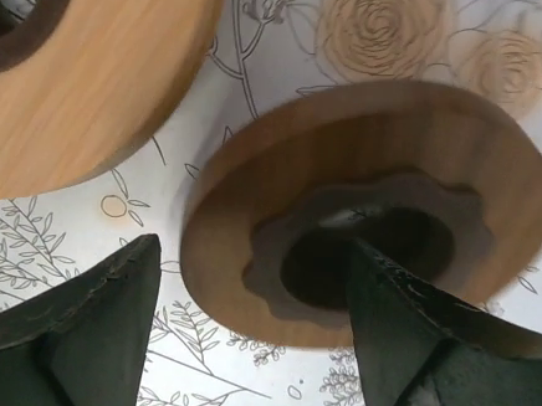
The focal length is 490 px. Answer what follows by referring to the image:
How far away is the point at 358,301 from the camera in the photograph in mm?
128

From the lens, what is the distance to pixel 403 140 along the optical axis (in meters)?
0.11

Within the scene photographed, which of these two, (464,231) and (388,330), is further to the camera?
(464,231)

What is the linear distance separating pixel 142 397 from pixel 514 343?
0.16 m

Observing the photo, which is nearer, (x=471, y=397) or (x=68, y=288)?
(x=471, y=397)

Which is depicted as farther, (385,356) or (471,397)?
(385,356)

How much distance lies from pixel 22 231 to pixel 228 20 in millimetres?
100

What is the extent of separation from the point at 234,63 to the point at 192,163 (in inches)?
1.36

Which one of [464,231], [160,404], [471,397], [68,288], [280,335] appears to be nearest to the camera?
[471,397]

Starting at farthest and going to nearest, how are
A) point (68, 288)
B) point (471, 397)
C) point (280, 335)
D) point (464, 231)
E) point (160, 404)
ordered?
point (160, 404) > point (280, 335) > point (464, 231) > point (68, 288) > point (471, 397)

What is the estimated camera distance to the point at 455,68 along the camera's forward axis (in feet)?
0.48

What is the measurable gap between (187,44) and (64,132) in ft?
0.13

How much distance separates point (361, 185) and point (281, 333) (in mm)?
56

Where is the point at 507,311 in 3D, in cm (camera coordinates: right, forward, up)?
(8.4, 17.6, -3.8)

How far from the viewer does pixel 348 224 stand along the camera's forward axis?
0.13 meters

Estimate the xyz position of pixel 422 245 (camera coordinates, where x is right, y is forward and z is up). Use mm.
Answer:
(39, 128, -11)

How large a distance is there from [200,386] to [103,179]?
0.291ft

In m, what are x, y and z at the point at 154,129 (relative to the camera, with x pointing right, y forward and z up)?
(-0.030, 0.123, 0.019)

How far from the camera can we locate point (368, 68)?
0.477ft

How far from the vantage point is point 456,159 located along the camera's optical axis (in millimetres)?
111

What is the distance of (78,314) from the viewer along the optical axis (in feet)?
0.27

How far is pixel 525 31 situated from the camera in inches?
5.58

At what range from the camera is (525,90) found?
148 millimetres
